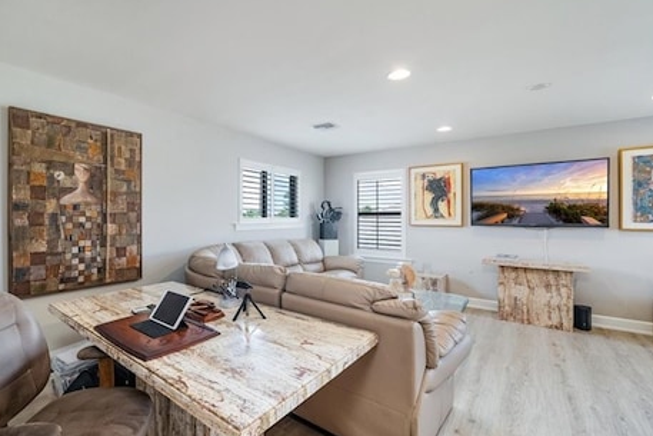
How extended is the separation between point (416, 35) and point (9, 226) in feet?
10.4

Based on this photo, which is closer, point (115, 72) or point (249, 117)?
point (115, 72)

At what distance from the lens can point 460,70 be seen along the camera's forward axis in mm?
2668

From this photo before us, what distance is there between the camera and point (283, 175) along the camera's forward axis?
5138mm

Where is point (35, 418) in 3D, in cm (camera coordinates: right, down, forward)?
(-125, 86, 116)

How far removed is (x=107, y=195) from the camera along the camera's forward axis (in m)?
2.60

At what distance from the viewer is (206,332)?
1541 millimetres

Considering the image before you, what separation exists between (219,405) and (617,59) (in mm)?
3393

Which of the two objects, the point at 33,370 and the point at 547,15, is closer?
the point at 33,370

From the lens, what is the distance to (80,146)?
95.2 inches

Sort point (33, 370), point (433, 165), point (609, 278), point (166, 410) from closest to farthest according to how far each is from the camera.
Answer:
1. point (33, 370)
2. point (166, 410)
3. point (609, 278)
4. point (433, 165)

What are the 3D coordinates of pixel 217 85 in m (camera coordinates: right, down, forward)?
(-0.97, -1.16, 2.63)

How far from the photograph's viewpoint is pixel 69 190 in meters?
2.34

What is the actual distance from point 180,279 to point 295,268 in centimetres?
166

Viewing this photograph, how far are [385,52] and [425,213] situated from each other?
3.48 meters

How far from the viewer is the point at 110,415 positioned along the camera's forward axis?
3.96 feet

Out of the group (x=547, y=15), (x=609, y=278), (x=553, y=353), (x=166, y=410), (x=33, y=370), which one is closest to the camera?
(x=33, y=370)

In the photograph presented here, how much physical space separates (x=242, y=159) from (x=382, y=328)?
323cm

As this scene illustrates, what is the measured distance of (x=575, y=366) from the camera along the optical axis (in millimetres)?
3267

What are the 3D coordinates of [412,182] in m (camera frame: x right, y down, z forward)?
(1.30, -0.58, 5.46)

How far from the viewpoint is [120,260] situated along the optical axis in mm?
2723

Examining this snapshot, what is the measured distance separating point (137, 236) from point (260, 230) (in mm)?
2009
